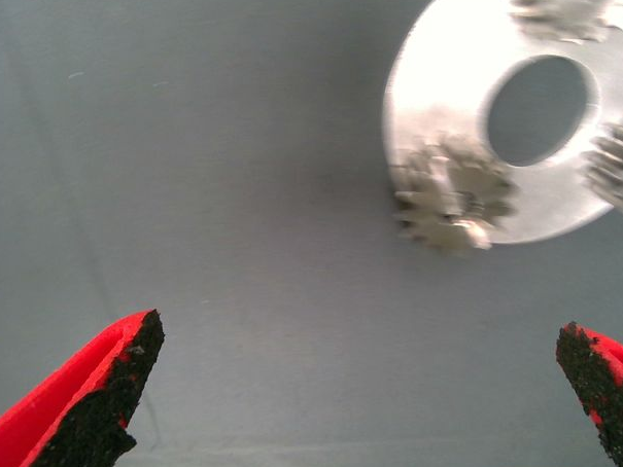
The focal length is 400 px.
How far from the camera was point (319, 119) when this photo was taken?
0.637ft

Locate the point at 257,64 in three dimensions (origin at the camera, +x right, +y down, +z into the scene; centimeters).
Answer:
(-2.4, -7.7, 18.4)

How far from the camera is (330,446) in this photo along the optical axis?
0.32 metres

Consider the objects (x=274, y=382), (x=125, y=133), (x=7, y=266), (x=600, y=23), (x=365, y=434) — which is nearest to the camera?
(x=600, y=23)

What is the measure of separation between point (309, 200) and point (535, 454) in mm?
295

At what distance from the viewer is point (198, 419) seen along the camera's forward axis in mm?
301

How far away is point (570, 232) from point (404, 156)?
11.0 cm

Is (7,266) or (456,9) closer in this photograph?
(456,9)

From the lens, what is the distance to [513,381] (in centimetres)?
28.1

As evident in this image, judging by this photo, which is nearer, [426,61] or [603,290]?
[426,61]

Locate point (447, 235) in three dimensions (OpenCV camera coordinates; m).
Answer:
(0.064, 0.001, 0.188)

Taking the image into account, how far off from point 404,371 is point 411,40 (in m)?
0.21

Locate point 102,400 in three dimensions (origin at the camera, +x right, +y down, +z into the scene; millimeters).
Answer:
(-36, 29, 70)

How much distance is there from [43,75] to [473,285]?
0.821ft

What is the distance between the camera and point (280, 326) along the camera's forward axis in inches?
10.11

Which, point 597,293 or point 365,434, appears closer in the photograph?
point 597,293

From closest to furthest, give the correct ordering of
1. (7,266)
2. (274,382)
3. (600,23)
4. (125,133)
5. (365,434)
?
(600,23) < (125,133) < (7,266) < (274,382) < (365,434)

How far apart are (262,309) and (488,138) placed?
0.16 metres

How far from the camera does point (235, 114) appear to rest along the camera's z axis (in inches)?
7.65

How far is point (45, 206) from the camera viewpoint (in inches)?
8.59

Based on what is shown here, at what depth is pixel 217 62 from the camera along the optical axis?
0.603 ft

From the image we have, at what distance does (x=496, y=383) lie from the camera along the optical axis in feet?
0.92

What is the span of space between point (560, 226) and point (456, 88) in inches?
3.95
